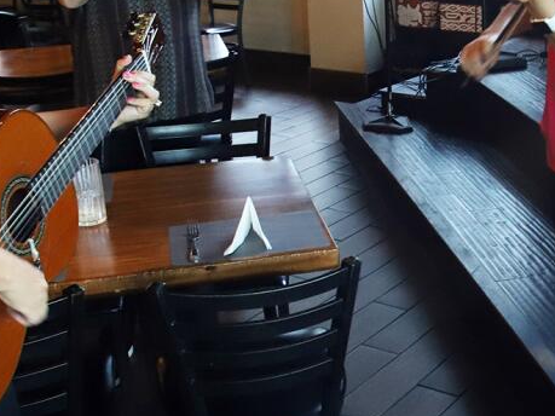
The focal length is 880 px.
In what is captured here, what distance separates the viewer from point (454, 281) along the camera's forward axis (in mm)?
3507

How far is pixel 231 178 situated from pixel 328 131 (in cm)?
342

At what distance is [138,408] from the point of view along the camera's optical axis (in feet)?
9.44

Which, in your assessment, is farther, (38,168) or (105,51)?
(105,51)

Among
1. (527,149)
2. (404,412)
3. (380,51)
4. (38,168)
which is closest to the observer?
(38,168)

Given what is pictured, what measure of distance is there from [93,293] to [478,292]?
1.62 meters

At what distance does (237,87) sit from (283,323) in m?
5.76

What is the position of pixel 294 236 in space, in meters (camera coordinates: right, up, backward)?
(0.04, -0.07, -2.10)

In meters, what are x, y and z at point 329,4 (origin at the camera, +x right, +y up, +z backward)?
(0.41, 1.52, -6.75)

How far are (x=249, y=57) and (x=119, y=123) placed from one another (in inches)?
237

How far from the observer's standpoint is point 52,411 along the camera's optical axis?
1903 mm

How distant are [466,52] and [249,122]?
4.02 ft

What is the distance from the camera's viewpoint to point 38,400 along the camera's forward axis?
73.1 inches

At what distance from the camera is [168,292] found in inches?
69.9

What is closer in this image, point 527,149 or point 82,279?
point 82,279

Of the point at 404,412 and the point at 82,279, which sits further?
the point at 404,412

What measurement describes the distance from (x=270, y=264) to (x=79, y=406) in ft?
1.61

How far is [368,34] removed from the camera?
666 cm

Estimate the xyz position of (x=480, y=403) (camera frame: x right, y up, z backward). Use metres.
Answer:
(0.64, -0.62, -2.72)

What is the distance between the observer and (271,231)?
214 cm

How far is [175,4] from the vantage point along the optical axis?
8.88 feet

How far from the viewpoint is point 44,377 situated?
1.78 metres

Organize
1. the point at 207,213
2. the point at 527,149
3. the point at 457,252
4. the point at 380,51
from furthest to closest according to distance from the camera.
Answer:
the point at 380,51
the point at 527,149
the point at 457,252
the point at 207,213
